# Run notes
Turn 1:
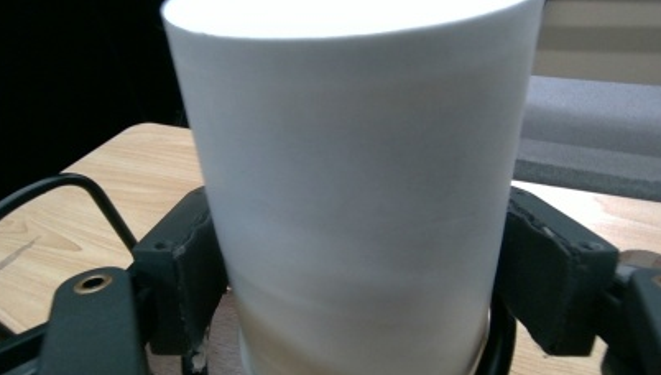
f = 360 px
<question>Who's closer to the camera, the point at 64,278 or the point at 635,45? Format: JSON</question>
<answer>{"value": "point at 64,278"}</answer>
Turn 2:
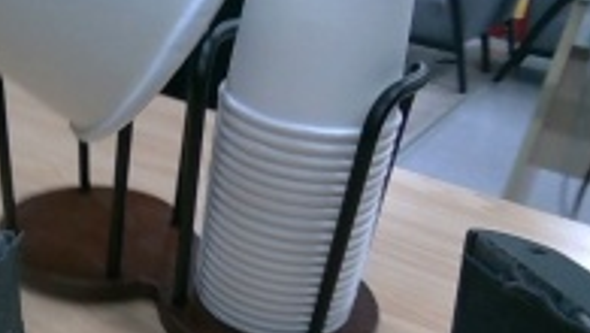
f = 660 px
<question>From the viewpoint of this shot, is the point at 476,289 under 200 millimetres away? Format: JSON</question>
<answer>{"value": true}</answer>
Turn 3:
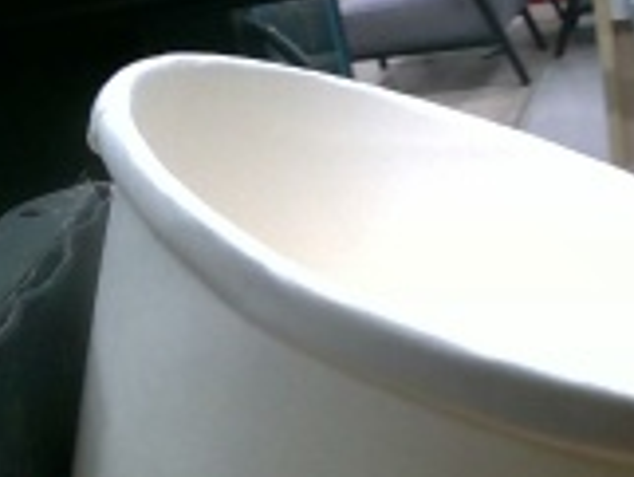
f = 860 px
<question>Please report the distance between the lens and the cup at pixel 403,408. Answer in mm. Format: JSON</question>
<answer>{"value_mm": 52}</answer>
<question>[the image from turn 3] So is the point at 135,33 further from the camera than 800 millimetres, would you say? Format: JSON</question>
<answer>{"value": true}</answer>
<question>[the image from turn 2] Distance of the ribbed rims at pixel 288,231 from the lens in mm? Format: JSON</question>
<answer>{"value_mm": 265}</answer>
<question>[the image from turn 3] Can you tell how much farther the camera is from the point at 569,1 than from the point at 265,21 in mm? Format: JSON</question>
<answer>{"value_mm": 1863}</answer>
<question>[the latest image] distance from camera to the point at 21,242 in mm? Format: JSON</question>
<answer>{"value_mm": 83}</answer>
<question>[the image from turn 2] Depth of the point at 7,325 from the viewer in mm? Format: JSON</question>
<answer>{"value_mm": 82}</answer>
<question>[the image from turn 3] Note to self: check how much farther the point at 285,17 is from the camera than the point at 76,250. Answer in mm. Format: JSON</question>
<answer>{"value_mm": 1694}</answer>
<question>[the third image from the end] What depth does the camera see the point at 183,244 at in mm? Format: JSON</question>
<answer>{"value_mm": 67}</answer>
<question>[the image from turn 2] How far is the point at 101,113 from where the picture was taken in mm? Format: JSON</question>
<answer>{"value_mm": 137}</answer>
